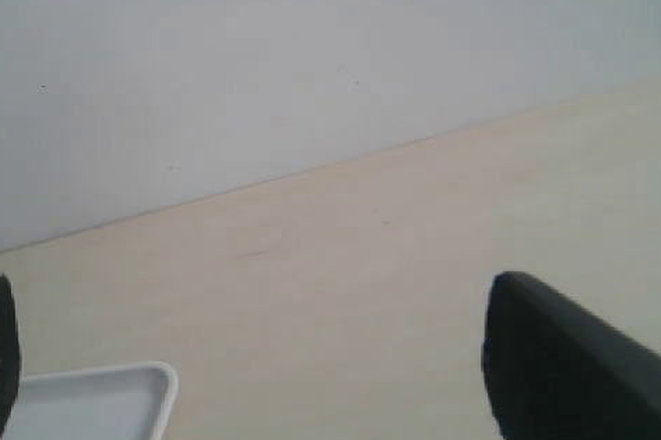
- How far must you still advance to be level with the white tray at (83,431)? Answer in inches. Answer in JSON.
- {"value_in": 10.0}
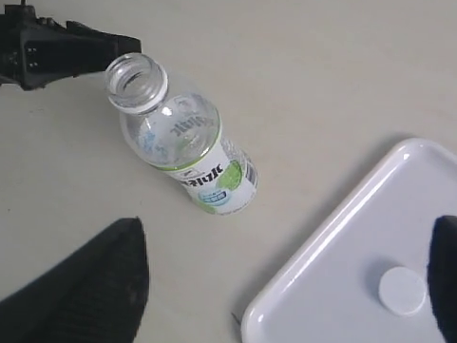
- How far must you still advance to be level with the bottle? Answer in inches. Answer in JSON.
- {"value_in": 8.9}
